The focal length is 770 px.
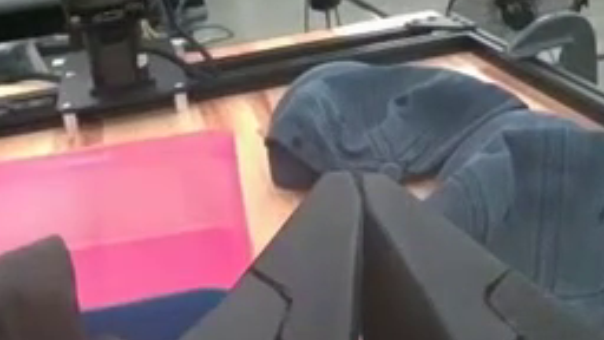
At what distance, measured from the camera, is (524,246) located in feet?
1.402

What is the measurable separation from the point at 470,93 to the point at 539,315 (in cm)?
51.2

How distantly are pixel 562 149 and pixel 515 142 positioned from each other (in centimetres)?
2.7

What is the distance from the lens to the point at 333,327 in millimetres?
65

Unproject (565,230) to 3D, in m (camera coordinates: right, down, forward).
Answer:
(0.143, 0.032, 0.426)

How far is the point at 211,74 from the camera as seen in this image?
2.549ft

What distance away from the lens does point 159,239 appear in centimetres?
51.7

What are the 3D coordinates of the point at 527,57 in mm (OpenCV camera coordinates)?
(213, -107, 720)

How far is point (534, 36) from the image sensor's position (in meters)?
0.730

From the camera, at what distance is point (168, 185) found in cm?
51.2

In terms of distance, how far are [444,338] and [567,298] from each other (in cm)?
35.7

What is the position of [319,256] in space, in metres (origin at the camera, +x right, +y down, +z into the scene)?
(0.002, 0.008, 0.078)

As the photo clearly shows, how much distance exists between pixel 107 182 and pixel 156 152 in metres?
0.039

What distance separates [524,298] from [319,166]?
473mm

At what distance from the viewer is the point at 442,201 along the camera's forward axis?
16.65 inches

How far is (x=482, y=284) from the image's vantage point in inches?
2.91

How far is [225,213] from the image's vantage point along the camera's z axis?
0.520 m
